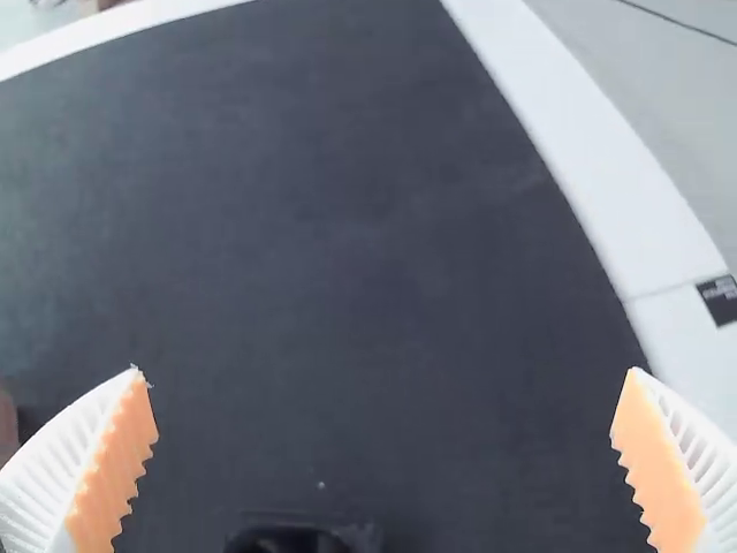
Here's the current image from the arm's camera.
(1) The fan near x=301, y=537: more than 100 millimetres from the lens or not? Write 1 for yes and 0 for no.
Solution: 1
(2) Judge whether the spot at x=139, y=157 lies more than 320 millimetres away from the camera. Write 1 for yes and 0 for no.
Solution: 1
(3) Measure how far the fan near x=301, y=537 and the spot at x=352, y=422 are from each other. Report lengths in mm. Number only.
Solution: 97
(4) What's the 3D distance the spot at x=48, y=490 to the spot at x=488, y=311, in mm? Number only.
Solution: 396
